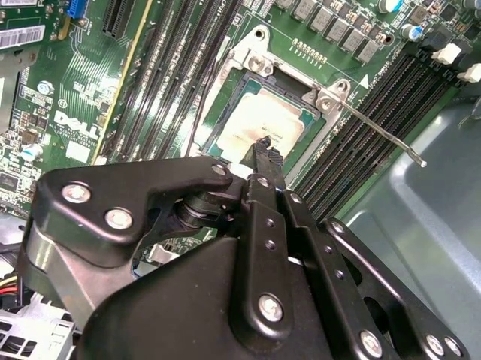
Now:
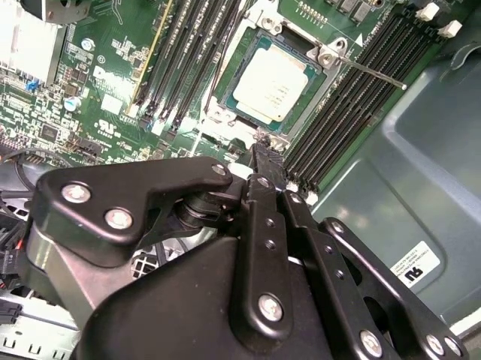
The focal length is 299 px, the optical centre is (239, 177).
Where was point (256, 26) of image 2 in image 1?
[243, 67]
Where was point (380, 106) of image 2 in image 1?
[388, 154]
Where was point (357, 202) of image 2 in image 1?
hidden
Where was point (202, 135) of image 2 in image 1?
hidden
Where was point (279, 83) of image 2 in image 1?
[270, 131]
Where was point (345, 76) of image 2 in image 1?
[347, 122]
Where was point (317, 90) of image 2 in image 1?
[315, 136]
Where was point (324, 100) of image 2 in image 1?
[323, 147]
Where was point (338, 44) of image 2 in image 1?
[340, 86]
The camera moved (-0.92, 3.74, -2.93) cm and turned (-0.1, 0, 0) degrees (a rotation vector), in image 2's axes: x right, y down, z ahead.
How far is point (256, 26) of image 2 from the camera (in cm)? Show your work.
Match in image 1: (243, 67)
Lens distortion: small
Corrected for the turn = (243, 67) rotated by (0.1, 0, 0) degrees = (243, 66)
Parallax in y = 66 - 26 = 40 px
Pixels from centre = 66 - 177 = -111 px
Depth = (focal length × move down - pixels from centre × move ahead) / parallax = (299 × 3.74 - (-111) × (-2.93)) / 40 = (1118.26 - 325.23) / 40 = 793.03 / 40 = 19.8 cm
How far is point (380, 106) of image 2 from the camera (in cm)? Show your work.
Match in image 1: (388, 154)
Lens distortion: small
Corrected for the turn = (388, 154) rotated by (0.1, 0, 0) degrees = (388, 153)
Parallax in y = 153 - 106 = 47 px
Pixels from centre = 153 - 177 = -24 px
Depth = (focal length × move down - pixels from centre × move ahead) / parallax = (299 × 3.74 - (-24) × (-2.93)) / 47 = (1118.26 - 70.32) / 47 = 1047.94 / 47 = 22.3 cm
